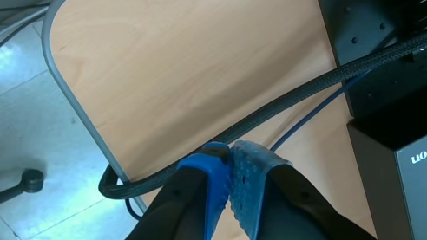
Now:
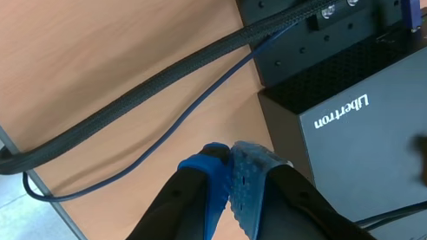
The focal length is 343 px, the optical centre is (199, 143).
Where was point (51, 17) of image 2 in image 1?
[162, 63]
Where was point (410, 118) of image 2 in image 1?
out of view
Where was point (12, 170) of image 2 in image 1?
[120, 196]
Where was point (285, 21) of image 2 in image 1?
[383, 59]
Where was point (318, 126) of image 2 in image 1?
[415, 161]
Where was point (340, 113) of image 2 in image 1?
out of view
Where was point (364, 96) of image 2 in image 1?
out of view
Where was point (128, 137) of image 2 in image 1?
hidden
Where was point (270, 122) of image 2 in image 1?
[359, 152]
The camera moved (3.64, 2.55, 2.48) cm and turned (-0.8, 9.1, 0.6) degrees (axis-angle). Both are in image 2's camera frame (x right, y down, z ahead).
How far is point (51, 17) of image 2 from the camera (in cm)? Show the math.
In image 1: (162, 63)
Lens distortion: small
Corrected for the turn = (162, 63) rotated by (0.8, -9.1, -0.6) degrees = (104, 56)
Parallax in x = 104 - 51 = 53 px
Pixels from centre = 104 - 199 = -95 px
Depth = (focal length · move right - pixels from centre · move ahead) / parallax = (343 · 3.64 - (-95) · 2.48) / 53 = (1248.52 - (-235.6)) / 53 = 1484.12 / 53 = 28.0 cm
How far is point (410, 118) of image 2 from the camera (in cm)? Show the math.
In image 1: out of view, so can't triangulate
Depth by eye ≈ 33.9 cm
